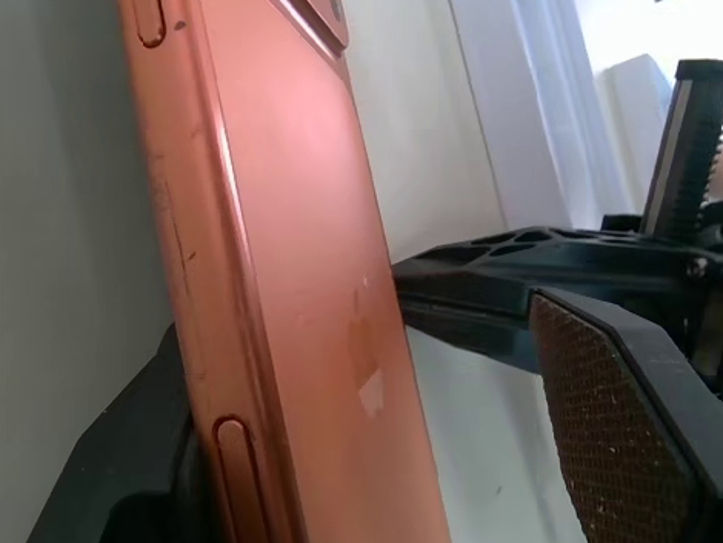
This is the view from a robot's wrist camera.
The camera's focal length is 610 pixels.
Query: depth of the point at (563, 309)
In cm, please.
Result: 9.2 centimetres
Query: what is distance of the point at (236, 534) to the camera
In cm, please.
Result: 6.2 centimetres
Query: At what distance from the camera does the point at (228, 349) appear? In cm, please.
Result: 6.2 centimetres
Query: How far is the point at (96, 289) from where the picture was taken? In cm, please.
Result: 8.1 centimetres
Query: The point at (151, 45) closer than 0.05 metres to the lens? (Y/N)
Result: N
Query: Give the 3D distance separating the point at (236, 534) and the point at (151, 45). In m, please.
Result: 0.053 metres
